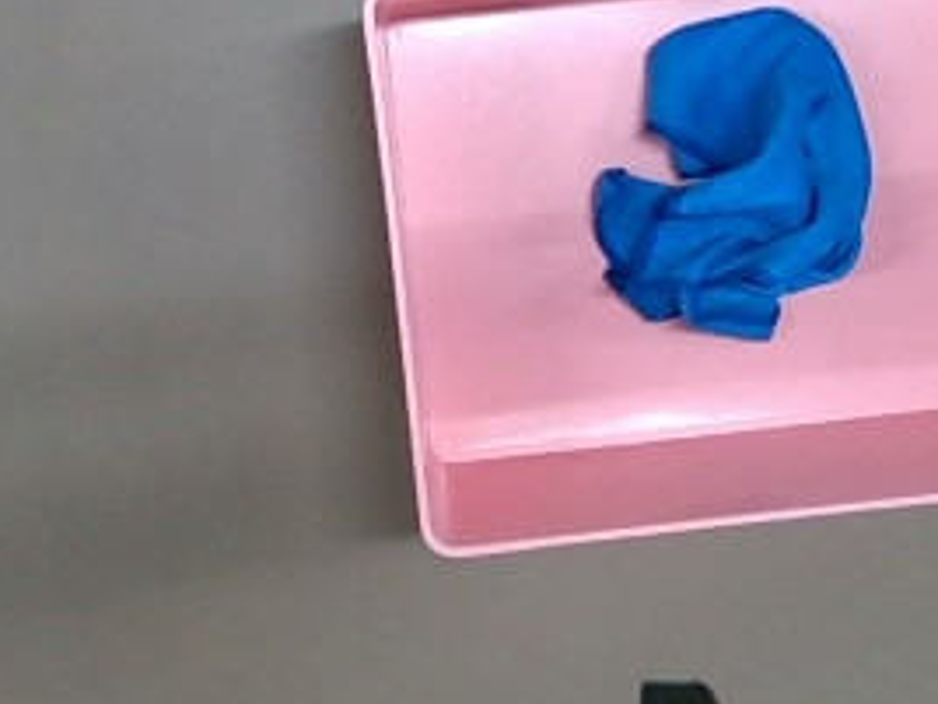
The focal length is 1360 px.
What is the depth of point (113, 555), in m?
0.669
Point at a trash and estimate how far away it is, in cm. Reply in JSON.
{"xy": [733, 173], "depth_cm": 57.9}
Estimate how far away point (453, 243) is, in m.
0.648
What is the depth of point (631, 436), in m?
0.656
